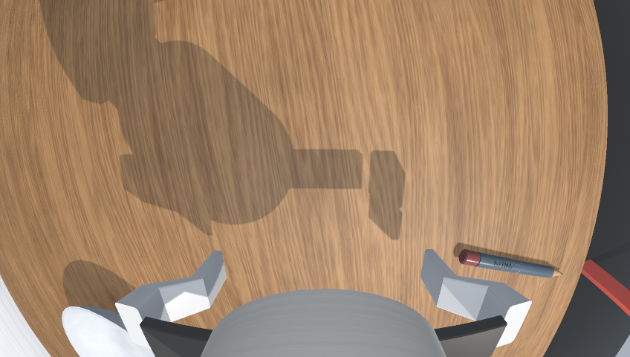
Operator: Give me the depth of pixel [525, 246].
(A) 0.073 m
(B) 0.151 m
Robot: (B) 0.151 m
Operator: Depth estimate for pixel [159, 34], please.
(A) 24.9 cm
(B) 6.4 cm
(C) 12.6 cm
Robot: (C) 12.6 cm
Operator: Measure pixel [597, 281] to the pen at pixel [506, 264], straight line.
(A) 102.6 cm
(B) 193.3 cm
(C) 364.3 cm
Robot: (B) 193.3 cm
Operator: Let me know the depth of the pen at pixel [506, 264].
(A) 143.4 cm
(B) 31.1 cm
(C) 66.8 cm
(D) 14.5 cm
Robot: (D) 14.5 cm
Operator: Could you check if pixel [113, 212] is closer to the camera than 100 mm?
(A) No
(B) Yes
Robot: (A) No
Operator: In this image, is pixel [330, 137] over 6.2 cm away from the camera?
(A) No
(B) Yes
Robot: (B) Yes
